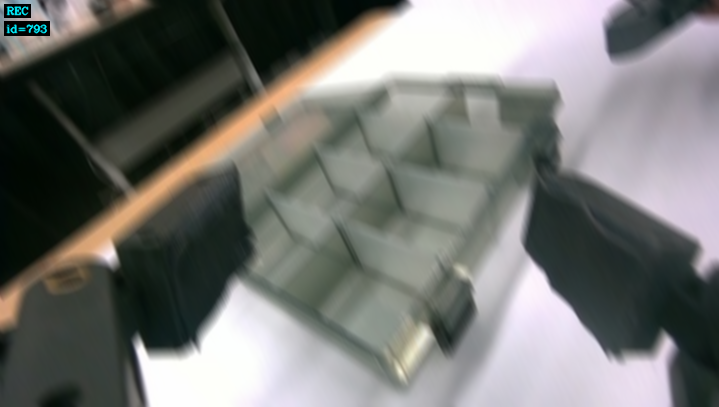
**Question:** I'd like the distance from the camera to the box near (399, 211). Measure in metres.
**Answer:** 0.238 metres

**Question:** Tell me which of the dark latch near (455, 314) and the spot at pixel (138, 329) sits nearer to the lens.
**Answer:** the spot at pixel (138, 329)

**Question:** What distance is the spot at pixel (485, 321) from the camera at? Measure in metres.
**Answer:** 0.176 metres

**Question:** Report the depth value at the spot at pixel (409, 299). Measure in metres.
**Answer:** 0.195 metres

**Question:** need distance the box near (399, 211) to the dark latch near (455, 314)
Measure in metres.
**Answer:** 0.093 metres

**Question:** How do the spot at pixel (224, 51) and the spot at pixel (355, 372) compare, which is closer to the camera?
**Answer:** the spot at pixel (355, 372)

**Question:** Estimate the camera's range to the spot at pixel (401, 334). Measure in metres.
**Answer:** 0.137 metres

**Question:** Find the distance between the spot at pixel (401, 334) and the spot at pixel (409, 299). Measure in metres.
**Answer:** 0.059 metres

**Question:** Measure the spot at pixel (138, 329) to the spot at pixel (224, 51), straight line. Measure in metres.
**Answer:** 1.929 metres

